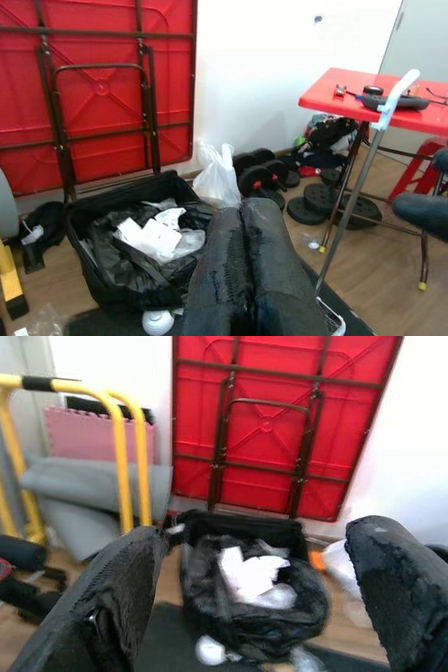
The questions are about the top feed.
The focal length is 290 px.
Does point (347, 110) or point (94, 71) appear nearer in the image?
point (347, 110)

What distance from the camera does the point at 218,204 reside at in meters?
1.517

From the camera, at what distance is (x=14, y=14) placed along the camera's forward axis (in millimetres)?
928

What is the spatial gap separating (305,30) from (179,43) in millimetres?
892

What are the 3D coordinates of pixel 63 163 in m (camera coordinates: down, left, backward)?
(-0.016, 0.659, -1.154)

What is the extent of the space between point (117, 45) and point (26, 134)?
0.489 metres

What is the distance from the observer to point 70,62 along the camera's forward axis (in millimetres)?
1066

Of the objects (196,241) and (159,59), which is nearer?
(196,241)

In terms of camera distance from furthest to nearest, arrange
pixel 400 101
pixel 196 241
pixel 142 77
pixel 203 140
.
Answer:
pixel 203 140, pixel 142 77, pixel 196 241, pixel 400 101

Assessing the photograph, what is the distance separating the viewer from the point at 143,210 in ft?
3.722

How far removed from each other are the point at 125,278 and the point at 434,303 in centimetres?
121.6

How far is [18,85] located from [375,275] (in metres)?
1.605

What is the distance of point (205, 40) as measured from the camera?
1.411 metres

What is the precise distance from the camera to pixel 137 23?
3.745ft

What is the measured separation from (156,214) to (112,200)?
175mm

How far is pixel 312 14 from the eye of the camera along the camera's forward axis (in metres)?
1.730

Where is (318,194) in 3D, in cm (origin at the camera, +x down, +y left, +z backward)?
(15.4, -52.9, -164.4)

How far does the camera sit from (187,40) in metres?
1.291

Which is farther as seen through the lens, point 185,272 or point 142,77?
point 142,77

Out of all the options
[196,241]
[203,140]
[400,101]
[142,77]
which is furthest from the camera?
[203,140]

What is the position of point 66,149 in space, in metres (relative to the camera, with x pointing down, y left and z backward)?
(-0.073, 0.647, -1.152)

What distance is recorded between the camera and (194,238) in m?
1.058

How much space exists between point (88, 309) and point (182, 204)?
1.615ft
